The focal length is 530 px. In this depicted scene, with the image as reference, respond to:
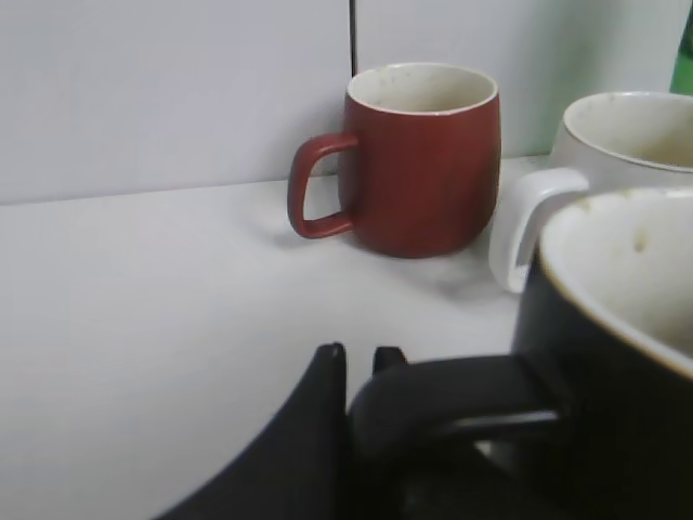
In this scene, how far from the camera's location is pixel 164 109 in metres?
0.339

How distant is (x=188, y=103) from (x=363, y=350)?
202mm

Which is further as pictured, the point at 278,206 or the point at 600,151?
the point at 278,206

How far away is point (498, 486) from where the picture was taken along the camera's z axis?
68 millimetres

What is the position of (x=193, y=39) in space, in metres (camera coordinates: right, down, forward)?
(-0.091, -0.121, 0.320)

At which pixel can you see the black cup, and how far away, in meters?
(623, 359), 0.061 meters

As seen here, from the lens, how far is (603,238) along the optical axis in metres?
0.102

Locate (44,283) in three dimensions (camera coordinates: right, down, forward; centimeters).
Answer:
(-15.8, 2.2, 28.2)

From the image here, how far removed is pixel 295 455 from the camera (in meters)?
0.075

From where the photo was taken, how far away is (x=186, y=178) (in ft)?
1.201

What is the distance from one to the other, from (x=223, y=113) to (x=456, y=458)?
30.9 centimetres

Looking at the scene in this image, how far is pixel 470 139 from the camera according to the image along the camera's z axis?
0.253m

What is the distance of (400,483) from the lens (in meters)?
0.070

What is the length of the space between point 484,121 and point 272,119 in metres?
0.153

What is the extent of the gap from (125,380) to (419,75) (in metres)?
0.219

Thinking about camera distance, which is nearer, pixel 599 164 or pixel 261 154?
pixel 599 164

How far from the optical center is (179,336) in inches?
9.70

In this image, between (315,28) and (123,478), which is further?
(315,28)
